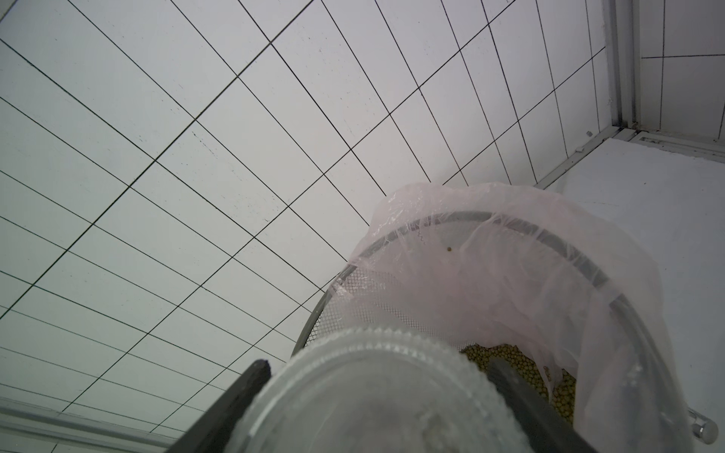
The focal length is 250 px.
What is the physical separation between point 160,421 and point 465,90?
34.64 inches

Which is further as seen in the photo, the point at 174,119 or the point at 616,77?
the point at 616,77

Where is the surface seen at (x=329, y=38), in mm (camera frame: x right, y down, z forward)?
(-59, -228, 328)

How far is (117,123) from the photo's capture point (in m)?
0.313

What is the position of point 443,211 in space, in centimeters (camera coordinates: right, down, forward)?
(5.4, -1.1, 20.0)

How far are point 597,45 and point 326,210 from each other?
51.9 cm

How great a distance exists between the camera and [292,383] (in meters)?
0.070

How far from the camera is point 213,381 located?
551 mm

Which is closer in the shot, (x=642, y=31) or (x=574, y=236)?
(x=574, y=236)

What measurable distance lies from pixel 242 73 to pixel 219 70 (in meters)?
0.025

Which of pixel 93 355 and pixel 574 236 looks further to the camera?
pixel 93 355

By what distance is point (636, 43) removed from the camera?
411mm

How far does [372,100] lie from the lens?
0.376 meters

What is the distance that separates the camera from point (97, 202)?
1.132ft

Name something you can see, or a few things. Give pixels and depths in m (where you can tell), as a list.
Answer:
- single grain [505,359]
- small squat clear glass jar [372,403]
- translucent pink liner [462,214]: 0.190 m

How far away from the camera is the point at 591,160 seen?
46.1 centimetres

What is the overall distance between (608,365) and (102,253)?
57.0 cm

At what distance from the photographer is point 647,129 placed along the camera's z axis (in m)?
0.472
